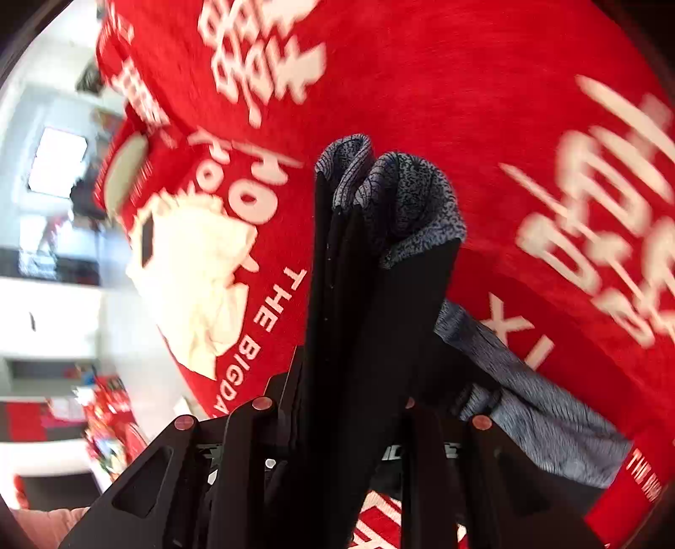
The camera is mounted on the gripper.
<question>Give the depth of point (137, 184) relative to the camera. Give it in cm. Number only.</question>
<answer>84.9</answer>
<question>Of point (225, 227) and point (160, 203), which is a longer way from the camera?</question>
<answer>point (160, 203)</answer>
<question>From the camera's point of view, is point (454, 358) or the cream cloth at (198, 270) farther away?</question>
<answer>cream cloth at (198, 270)</answer>
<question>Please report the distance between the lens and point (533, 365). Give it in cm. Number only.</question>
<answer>22.6</answer>
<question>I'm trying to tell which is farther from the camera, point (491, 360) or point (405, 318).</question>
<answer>point (491, 360)</answer>
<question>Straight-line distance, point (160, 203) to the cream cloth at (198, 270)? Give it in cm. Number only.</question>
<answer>37.2</answer>
